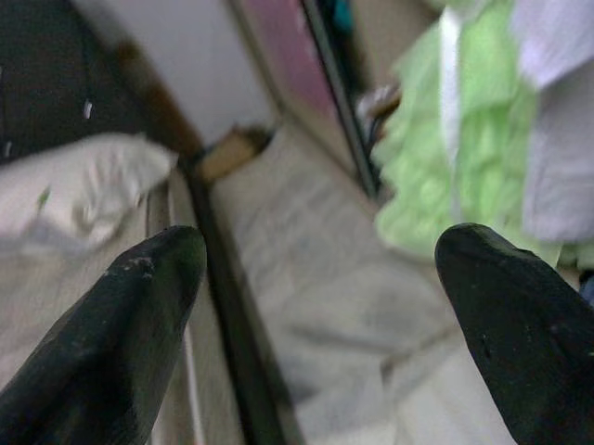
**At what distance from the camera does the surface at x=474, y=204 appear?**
661 mm

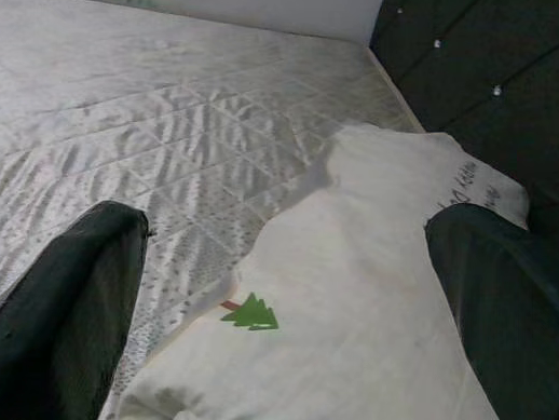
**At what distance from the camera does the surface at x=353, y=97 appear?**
1062 mm

